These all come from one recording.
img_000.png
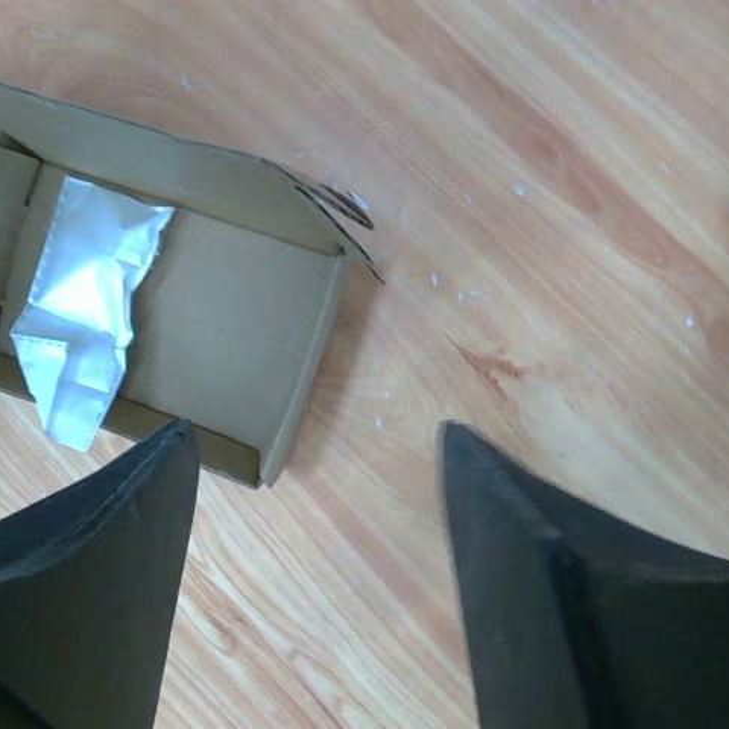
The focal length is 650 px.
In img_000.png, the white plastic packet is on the left.
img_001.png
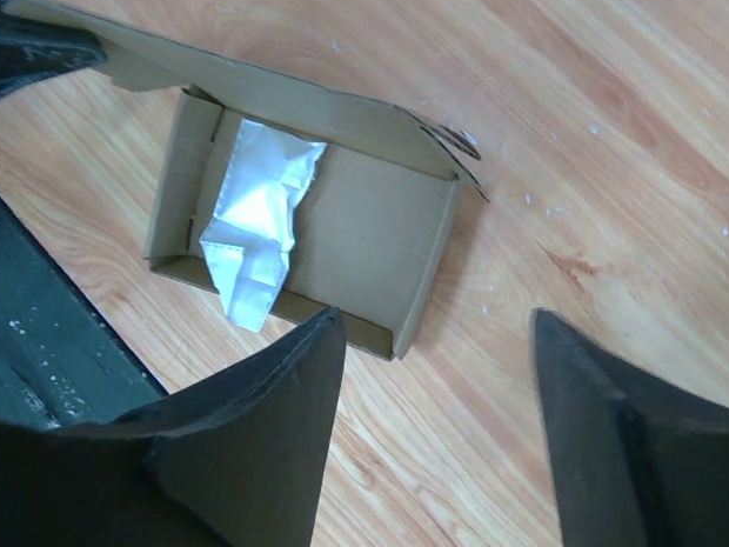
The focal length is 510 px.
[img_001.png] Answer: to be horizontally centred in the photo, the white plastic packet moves right.
